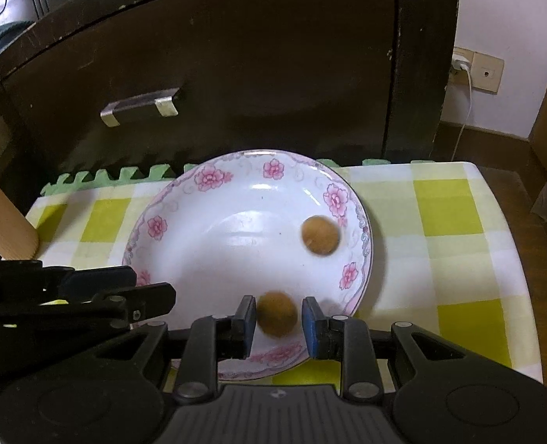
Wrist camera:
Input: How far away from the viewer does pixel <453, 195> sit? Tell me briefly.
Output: 9 inches.
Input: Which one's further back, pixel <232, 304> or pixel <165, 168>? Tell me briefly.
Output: Looks like pixel <165, 168>.
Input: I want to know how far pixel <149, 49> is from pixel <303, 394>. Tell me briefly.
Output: About 11 inches apart.
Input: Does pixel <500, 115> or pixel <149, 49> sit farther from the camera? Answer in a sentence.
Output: I'd go with pixel <500, 115>.
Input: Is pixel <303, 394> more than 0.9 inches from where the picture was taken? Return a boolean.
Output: true
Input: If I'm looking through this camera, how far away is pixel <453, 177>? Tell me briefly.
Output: Roughly 9 inches from the viewpoint.
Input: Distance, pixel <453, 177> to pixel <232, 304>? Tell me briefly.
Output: About 9 inches.
